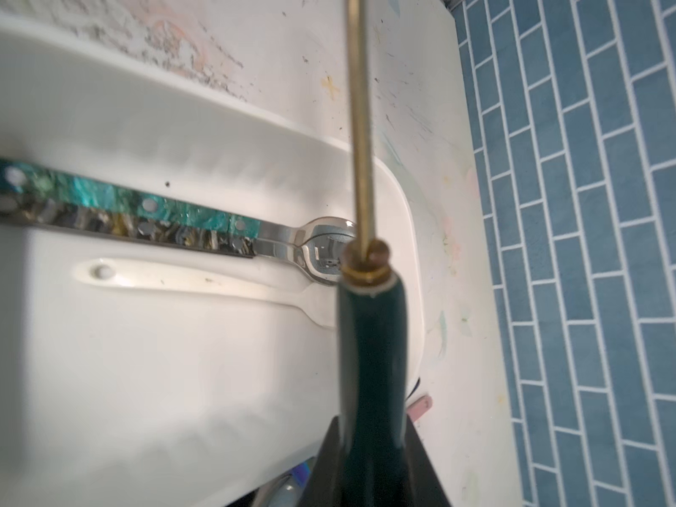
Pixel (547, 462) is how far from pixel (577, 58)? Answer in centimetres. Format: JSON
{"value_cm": 61.0}
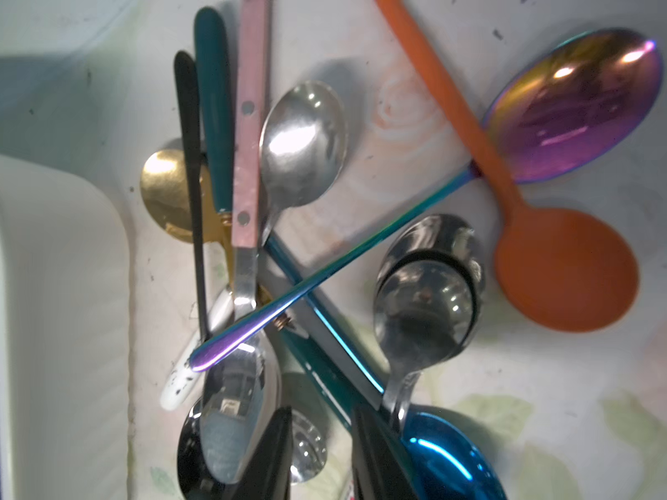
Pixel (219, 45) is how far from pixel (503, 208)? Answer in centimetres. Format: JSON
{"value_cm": 14.3}
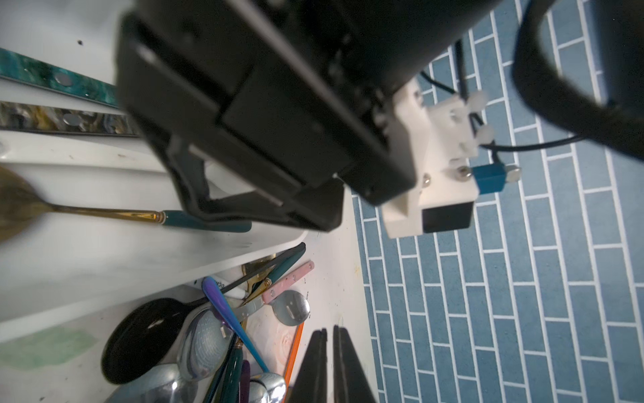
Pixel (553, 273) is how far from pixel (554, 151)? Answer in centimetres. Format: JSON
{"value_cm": 22.0}
